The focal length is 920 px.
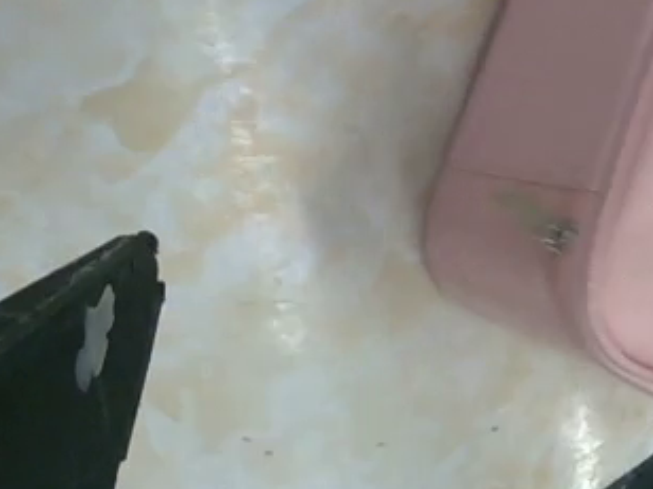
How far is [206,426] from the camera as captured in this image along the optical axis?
1.105ft

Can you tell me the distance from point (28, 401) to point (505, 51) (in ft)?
0.915

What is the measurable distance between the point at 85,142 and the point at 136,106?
0.020 m

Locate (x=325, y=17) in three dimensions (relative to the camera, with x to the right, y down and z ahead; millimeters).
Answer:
(0, -83, 330)

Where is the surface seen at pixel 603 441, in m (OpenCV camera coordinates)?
(0.137, 0.096, 0.451)

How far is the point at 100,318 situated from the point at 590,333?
0.197 m

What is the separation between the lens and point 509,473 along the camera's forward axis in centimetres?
42.1

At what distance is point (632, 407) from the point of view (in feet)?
1.505

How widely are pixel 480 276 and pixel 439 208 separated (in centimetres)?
3.4

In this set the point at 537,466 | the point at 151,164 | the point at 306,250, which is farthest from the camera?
the point at 537,466

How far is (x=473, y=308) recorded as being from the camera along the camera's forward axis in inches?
14.37

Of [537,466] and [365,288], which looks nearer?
[365,288]

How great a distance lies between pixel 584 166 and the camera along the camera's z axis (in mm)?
297

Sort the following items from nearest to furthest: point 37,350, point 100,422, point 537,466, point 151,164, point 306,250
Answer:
point 37,350 → point 100,422 → point 151,164 → point 306,250 → point 537,466

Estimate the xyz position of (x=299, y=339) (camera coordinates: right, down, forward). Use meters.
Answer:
(-0.009, 0.035, 0.350)

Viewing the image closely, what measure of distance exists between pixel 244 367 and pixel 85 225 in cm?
8.0

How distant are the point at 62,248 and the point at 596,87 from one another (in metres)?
0.183

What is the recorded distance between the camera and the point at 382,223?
36.0 cm

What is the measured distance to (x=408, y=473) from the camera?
1.277ft

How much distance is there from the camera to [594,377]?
44.1 cm

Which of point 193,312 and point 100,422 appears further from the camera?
point 193,312

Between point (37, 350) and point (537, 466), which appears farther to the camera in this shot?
point (537, 466)

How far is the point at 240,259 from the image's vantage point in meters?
0.331
